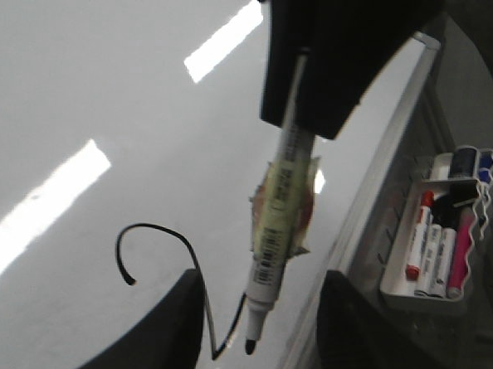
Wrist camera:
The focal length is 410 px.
**Question:** Is the white holder @ 436,250 on the gripper's right or left side?
**Answer:** right

**Question:** How far does the camera sit from the white holder @ 436,250 (cm)? Digits only.
**Answer:** 46.7

